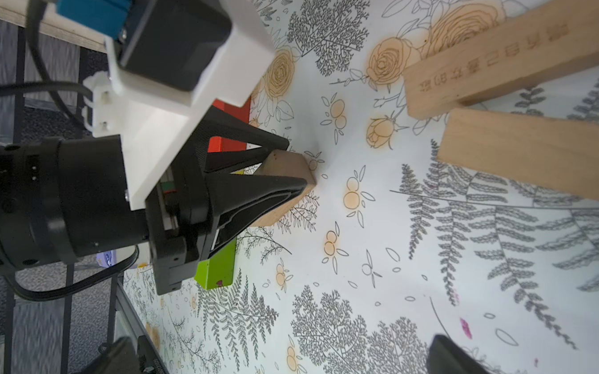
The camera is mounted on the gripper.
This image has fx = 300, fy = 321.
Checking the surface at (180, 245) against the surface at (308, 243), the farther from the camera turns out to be the surface at (308, 243).
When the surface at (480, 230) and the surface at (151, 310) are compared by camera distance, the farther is the surface at (151, 310).
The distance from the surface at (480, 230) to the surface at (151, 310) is 50.8 centimeters.
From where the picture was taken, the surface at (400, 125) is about 17.9 centimeters away.
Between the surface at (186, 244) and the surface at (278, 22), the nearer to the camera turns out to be the surface at (186, 244).
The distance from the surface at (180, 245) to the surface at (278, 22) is 21.0 centimeters.
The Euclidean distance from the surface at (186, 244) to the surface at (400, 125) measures 13.3 centimeters.
